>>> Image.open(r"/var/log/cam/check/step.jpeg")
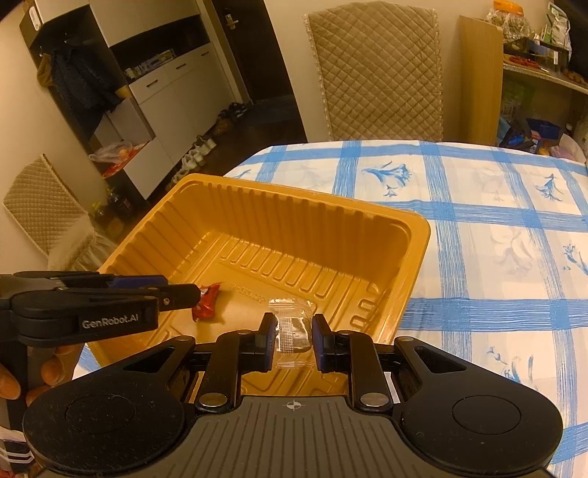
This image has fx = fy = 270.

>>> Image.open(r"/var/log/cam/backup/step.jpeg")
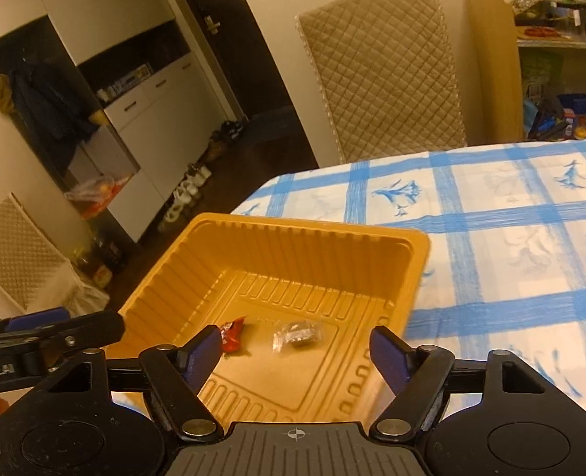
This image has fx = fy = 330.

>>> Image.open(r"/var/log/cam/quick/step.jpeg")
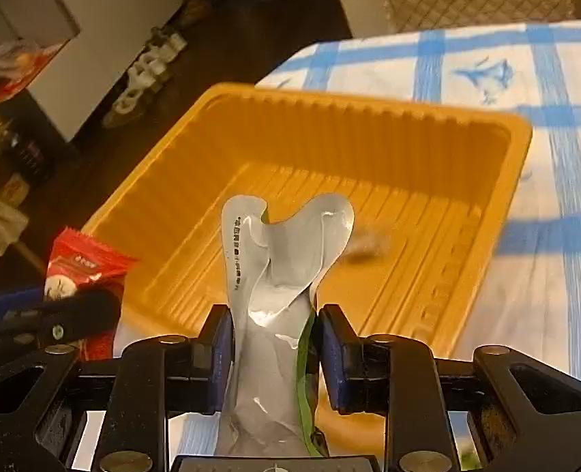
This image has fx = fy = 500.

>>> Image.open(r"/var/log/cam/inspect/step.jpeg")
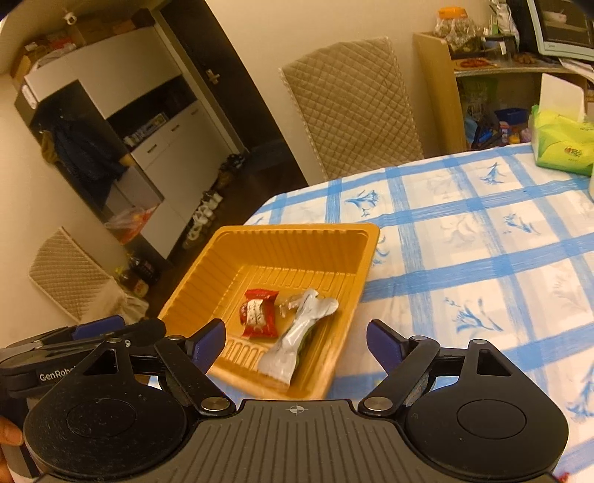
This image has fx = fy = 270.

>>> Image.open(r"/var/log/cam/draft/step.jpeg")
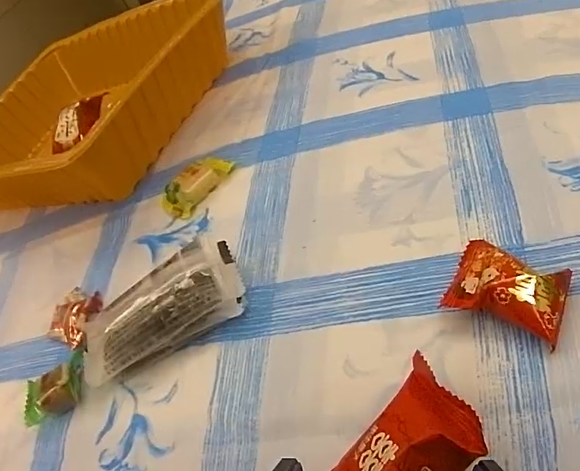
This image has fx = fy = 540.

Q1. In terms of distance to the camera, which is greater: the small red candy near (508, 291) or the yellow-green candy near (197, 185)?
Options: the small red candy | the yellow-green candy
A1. the yellow-green candy

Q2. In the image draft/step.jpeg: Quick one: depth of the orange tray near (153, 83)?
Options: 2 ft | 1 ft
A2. 1 ft

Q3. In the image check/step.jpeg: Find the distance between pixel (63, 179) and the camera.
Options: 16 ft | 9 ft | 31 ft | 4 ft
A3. 4 ft

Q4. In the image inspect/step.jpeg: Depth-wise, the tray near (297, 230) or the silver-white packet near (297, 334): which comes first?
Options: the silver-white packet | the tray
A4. the silver-white packet

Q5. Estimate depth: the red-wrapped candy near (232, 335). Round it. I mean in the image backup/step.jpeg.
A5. 1 ft

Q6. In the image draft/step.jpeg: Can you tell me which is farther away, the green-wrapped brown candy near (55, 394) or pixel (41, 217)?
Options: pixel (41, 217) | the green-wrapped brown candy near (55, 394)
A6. pixel (41, 217)

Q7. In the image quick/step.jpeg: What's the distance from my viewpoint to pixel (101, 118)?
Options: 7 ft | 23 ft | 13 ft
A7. 7 ft

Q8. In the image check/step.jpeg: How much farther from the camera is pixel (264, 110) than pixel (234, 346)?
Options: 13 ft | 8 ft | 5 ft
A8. 8 ft

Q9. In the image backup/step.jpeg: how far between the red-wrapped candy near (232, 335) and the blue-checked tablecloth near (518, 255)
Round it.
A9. 1 ft

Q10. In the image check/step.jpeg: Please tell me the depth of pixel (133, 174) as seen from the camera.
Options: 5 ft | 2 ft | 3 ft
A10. 5 ft

